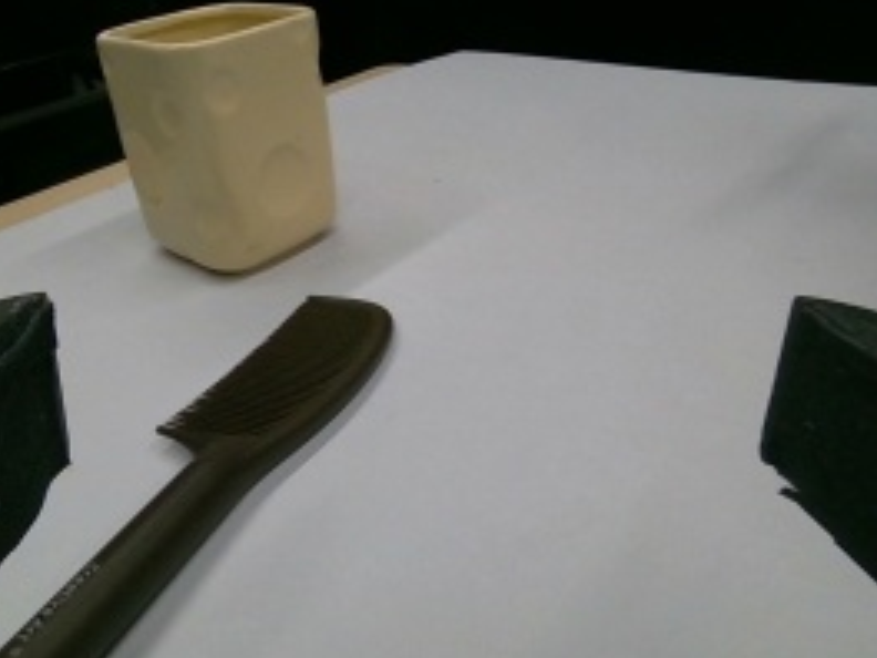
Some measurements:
- Would the beige container near (214,64) go between two walls 25 centimeters apart? (yes/no)
- Yes.
- depth of the beige container near (214,64)
- 29.3 centimeters.
